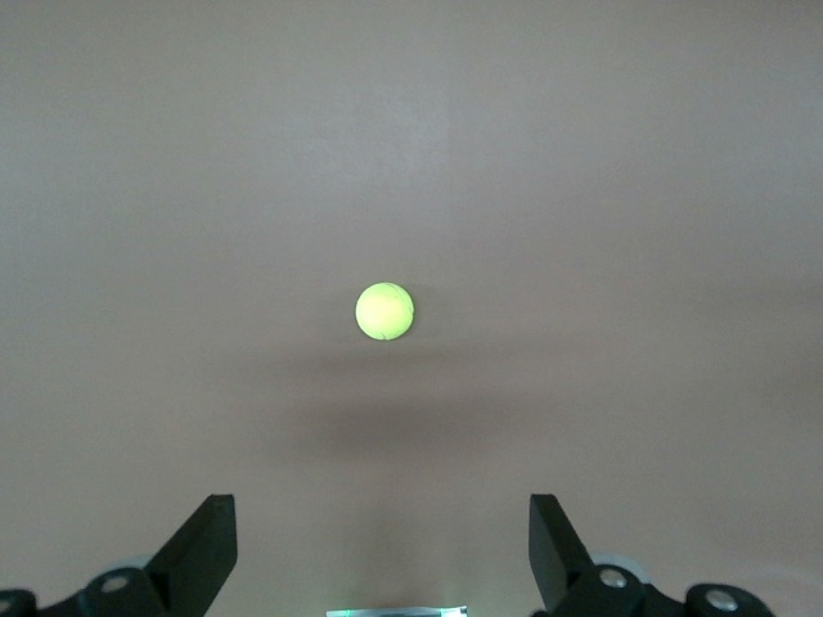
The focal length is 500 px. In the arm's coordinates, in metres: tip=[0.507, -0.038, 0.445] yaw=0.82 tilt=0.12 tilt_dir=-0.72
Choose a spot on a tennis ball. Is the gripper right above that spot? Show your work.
Tennis ball: pixel (383, 310)
Spot straight below the gripper: (405, 293)
Offset right in the picture ≈ -0.024 m
Offset up in the picture ≈ -0.017 m
Picture right, in the arm's axes = (cos(yaw), sin(yaw)) = (cos(0.82), sin(0.82)) = (0.682, 0.731)
Picture up, in the arm's axes = (-sin(yaw), cos(yaw)) = (-0.731, 0.682)
Move = offset right * picture right + offset up * picture up = -0.024 * (0.682, 0.731) + (-0.017) * (-0.731, 0.682) = (-0.004, -0.029) m
New position = tip + move = (0.507, -0.038) + (-0.004, -0.029) = (0.503, -0.067) m
Distance to move = sqrt((-0.004)^2 + (-0.029)^2) = 0.029 m
Lined up (within 0.02 m)? 0.029 >= 0.02, so no
